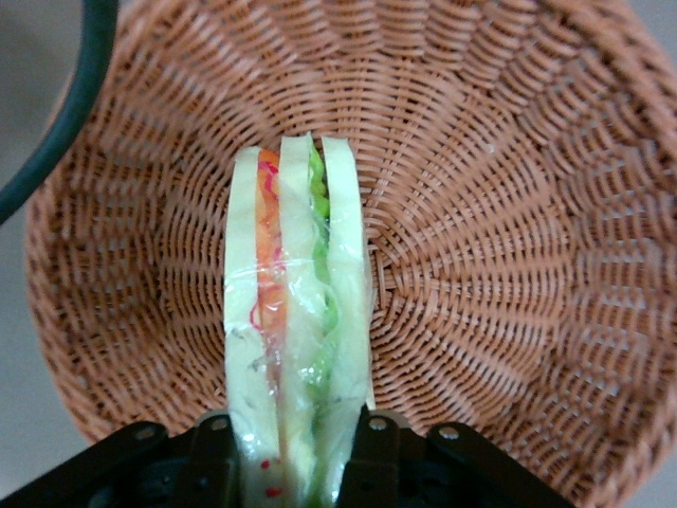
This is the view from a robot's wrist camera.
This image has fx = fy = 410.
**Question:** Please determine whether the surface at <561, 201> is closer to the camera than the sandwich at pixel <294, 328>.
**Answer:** no

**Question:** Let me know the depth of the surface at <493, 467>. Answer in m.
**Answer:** 0.097

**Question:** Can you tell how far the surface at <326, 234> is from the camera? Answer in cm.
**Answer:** 13.4

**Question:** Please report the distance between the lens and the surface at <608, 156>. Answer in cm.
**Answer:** 16.8

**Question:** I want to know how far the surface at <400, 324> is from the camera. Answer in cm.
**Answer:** 21.1

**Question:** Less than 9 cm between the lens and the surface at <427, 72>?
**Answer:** no

